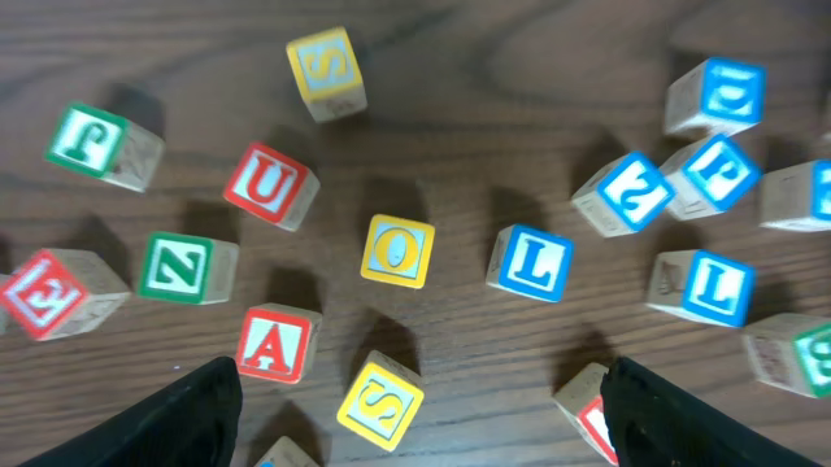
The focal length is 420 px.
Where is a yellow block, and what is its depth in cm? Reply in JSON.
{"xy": [399, 239], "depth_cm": 19.3}
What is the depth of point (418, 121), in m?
0.231
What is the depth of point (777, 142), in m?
0.240
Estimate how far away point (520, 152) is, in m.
0.232
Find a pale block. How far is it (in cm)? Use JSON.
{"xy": [717, 95], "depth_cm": 20.8}
